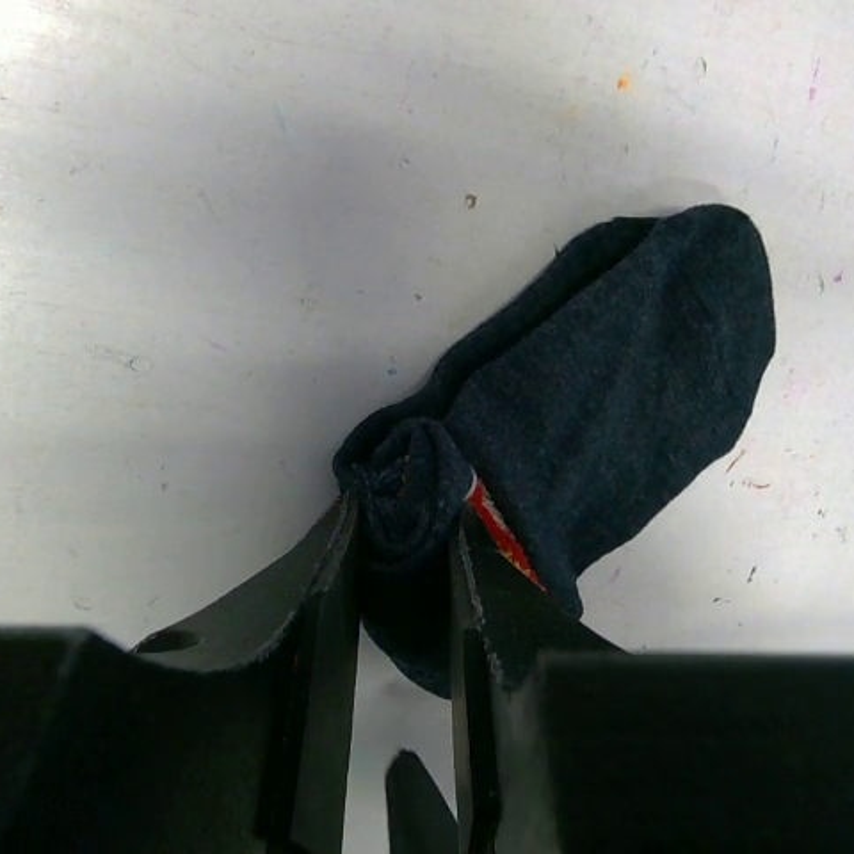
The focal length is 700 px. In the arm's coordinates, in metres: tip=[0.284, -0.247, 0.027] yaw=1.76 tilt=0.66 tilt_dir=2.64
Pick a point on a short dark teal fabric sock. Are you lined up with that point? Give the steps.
Short dark teal fabric sock: at (618, 392)
Where the gripper would land, going straight down: (377, 478)
Offset right in the picture: about 0.067 m
Offset up in the picture: about 0.014 m
Picture right, in the arm's axes = (cos(yaw), sin(yaw)) = (cos(1.76), sin(1.76)) = (-0.188, 0.982)
Picture up, in the arm's axes = (-sin(yaw), cos(yaw)) = (-0.982, -0.188)
Move = offset right * picture right + offset up * picture up = 0.067 * (-0.188, 0.982) + 0.014 * (-0.982, -0.188) = (-0.026, 0.063) m
Target = tip + move = (0.284, -0.247) + (-0.026, 0.063) = (0.258, -0.184) m
Length of the move = sqrt((-0.026)^2 + 0.063^2) = 0.068 m
Lined up (within 0.02 m)? 0.068 >= 0.02, so no
